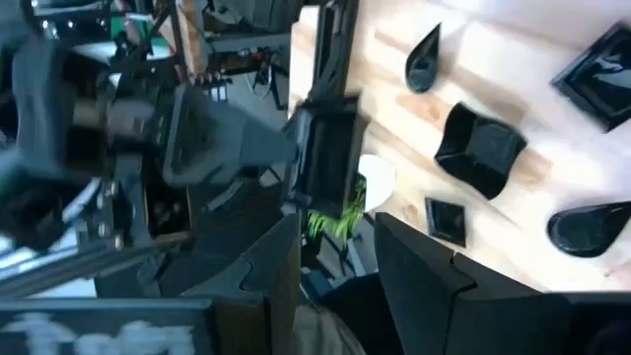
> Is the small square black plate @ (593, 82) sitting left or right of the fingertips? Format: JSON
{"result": "right"}
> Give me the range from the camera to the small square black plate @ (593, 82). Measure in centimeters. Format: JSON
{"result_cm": 26.6}
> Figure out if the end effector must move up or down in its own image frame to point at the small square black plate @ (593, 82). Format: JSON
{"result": "up"}
